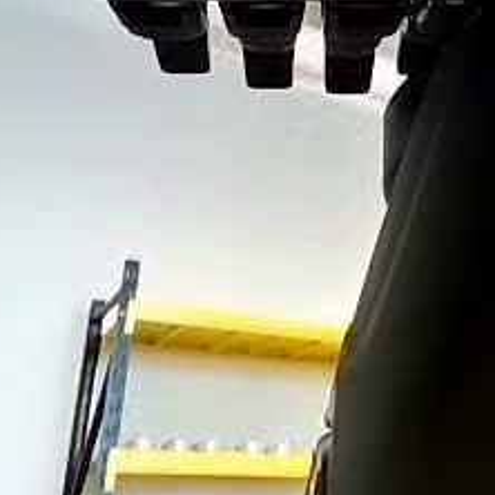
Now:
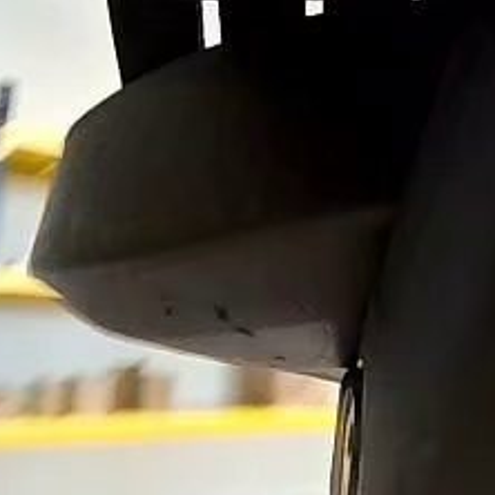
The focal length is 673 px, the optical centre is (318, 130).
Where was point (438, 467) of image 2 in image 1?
on the gripper
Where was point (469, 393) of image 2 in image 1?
on the gripper
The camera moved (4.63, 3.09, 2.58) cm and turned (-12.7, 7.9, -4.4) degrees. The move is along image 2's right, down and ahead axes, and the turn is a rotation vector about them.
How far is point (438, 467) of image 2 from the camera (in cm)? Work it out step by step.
In image 1: it moves with the camera, so can't triangulate
Depth ≈ 8.1 cm
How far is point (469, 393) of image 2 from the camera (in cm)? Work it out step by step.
In image 1: it moves with the camera, so can't triangulate
Depth ≈ 7.4 cm
